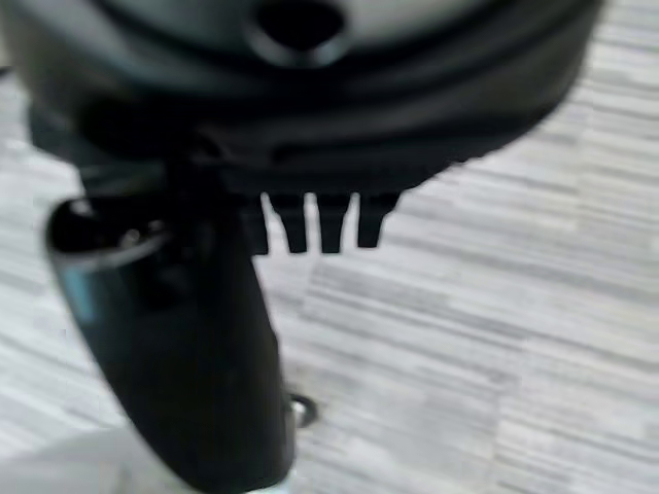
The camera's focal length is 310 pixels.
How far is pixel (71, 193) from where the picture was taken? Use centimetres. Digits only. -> 75.6
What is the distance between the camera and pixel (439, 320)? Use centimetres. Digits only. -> 56.3
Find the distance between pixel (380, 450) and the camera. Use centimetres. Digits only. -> 51.9
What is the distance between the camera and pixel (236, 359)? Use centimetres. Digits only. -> 7.7
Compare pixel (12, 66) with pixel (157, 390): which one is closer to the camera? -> pixel (12, 66)
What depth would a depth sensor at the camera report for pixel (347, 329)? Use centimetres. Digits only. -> 58.3
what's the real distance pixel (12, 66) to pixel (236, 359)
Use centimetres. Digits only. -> 6.7
